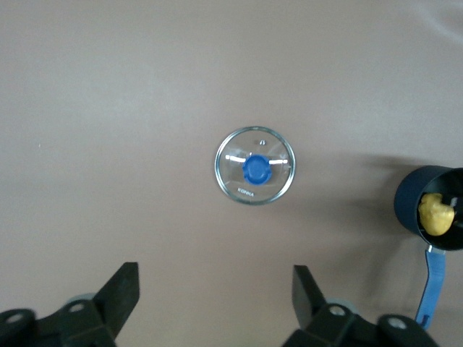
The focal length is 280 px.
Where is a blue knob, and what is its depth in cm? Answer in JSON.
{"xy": [256, 166], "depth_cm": 55.8}
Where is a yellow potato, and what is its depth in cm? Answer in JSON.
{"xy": [436, 215], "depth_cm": 55.9}
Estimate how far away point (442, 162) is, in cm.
61.8
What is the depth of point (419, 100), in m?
0.596
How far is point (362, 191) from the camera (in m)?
0.626
